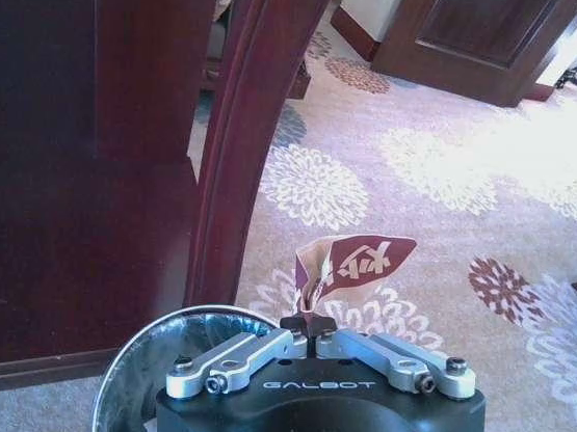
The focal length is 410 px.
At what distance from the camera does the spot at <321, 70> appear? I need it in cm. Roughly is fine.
168 cm
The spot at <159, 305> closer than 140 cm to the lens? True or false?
true
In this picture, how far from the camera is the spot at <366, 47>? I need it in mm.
1929 mm
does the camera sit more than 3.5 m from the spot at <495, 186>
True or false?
false
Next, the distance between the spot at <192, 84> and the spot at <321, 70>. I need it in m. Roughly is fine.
1.05 m
